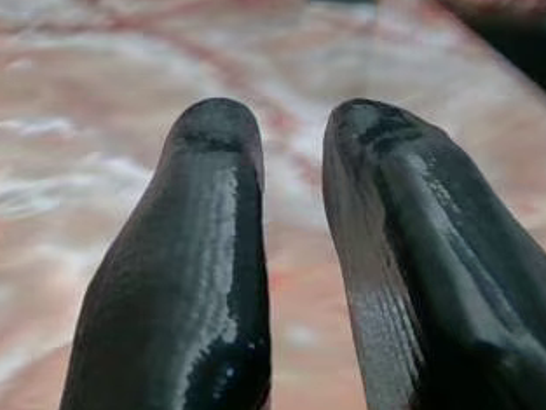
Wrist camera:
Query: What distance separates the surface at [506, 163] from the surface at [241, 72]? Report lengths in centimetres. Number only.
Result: 17.4
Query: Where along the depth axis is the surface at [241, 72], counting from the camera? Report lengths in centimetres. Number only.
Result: 46.1
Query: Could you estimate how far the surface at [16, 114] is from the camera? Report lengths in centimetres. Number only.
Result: 36.4
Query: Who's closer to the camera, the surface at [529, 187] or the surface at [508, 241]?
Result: surface at [508, 241]
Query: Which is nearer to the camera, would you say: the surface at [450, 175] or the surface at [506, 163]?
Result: surface at [450, 175]
